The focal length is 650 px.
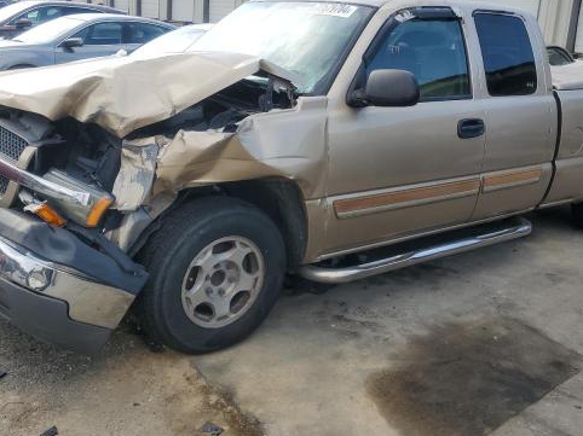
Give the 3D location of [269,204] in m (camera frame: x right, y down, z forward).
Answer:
(-0.12, -0.07, 3.61)

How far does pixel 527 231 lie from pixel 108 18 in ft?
25.9

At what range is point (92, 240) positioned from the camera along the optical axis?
2969mm

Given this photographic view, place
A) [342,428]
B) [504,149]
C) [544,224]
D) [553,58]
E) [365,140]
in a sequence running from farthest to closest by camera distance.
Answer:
[553,58], [544,224], [504,149], [365,140], [342,428]

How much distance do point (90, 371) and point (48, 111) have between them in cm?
129

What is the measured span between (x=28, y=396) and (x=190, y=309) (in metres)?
0.82

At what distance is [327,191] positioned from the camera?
3.57 meters

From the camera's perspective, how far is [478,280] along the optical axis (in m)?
4.70

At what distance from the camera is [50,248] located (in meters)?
2.85

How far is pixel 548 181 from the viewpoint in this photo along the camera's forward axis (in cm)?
491

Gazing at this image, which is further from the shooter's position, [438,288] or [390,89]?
[438,288]

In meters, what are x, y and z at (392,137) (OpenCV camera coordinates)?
(0.59, -0.47, 3.75)

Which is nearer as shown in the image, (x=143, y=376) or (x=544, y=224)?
(x=143, y=376)

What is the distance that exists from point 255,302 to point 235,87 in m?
1.26

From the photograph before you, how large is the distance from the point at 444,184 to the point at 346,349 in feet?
4.16

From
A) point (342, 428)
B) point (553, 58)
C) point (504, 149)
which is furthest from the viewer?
point (553, 58)

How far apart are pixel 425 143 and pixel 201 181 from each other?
153 cm

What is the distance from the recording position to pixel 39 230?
9.46 feet

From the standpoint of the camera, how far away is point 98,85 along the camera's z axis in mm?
3072

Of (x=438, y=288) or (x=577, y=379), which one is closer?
(x=577, y=379)

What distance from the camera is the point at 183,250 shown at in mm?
3133

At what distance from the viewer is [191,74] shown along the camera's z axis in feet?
10.6

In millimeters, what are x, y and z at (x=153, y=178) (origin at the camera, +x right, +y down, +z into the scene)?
(-616, -179, 2917)
